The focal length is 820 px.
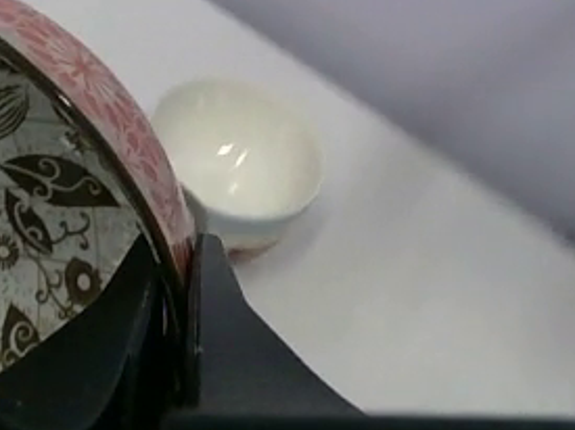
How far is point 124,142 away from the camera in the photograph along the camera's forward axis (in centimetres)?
12.6

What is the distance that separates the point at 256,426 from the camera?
0.113 ft

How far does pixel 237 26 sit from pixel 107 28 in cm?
12.8

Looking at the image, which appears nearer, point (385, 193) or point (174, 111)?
point (174, 111)

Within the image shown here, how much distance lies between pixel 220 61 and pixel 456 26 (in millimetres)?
203

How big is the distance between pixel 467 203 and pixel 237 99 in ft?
0.840

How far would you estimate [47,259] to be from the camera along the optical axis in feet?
0.593

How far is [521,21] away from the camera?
2.197 feet

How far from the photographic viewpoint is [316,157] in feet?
1.748

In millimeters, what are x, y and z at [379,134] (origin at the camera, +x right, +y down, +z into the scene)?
(80, -71, 726)

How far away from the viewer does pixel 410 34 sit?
719 mm

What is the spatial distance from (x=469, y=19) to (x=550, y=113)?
0.105 m

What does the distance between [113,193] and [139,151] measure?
0.128 feet

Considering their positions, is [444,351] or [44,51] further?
[444,351]

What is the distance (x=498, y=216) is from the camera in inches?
28.42

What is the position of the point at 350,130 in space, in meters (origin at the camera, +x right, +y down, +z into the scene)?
(0.053, -0.074, 0.714)

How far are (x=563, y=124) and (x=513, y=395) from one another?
0.782 ft

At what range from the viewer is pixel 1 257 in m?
0.184

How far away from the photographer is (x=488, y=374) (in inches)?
23.94

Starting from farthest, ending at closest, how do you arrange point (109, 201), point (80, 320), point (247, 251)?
point (247, 251), point (109, 201), point (80, 320)

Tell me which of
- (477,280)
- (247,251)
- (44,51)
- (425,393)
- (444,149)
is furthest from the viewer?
(444,149)

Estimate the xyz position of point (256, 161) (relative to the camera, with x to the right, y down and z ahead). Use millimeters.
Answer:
(-22, -37, 570)

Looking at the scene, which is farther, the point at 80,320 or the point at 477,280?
the point at 477,280
